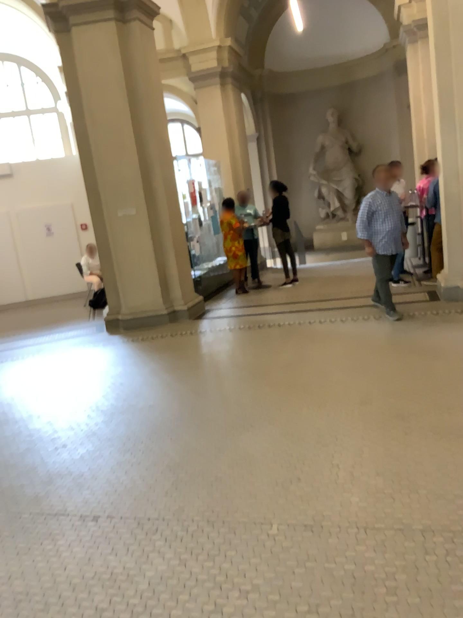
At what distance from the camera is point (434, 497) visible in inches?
96.4

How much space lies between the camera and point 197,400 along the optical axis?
4148 mm

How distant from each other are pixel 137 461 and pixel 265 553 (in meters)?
1.27

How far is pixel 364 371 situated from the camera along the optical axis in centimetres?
426

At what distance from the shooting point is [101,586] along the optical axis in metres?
2.17

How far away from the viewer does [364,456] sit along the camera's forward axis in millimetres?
2910

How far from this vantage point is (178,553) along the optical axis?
7.58 feet

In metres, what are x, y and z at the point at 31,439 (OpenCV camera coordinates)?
(-1.48, 0.97, 3.81)

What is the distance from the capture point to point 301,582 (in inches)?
80.0

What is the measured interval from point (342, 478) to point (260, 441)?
0.69 metres

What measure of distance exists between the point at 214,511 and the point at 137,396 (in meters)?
2.01

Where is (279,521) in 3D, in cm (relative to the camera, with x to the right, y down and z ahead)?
(22, 100, 243)

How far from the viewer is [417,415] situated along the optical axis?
10.9 ft

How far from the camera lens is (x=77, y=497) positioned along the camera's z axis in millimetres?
2922

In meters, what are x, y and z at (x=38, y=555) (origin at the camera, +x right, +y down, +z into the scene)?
(-0.91, 1.17, 2.45)

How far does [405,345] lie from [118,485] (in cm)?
294
